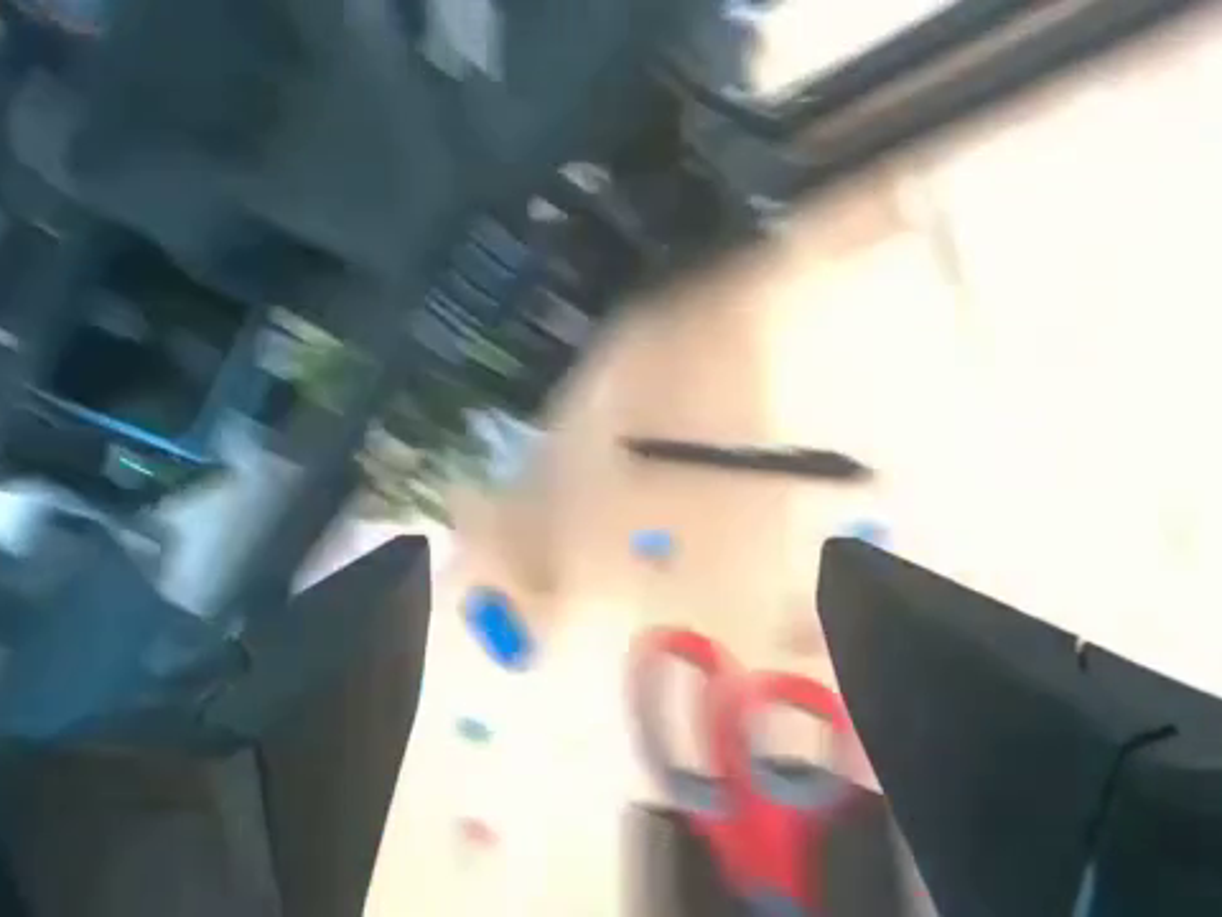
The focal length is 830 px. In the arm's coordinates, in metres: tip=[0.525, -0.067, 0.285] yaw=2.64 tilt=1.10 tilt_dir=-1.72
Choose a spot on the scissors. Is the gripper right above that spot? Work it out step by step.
Scissors: pixel (759, 811)
Spot straight below the gripper: (1011, 890)
Gap right in the picture: about -0.052 m
Gap up in the picture: about 0.014 m
Picture right, in the arm's axes = (cos(yaw), sin(yaw)) = (cos(2.64), sin(2.64)) = (-0.877, 0.481)
Picture up, in the arm's axes = (-sin(yaw), cos(yaw)) = (-0.481, -0.877)
Move = gap right * picture right + gap up * picture up = -0.052 * (-0.877, 0.481) + 0.014 * (-0.481, -0.877) = (0.039, -0.037) m
New position = tip + move = (0.525, -0.067) + (0.039, -0.037) = (0.564, -0.104) m
Distance to move = sqrt(0.039^2 + (-0.037)^2) = 0.054 m
Lined up (within 0.02 m)? 0.054 >= 0.02, so no
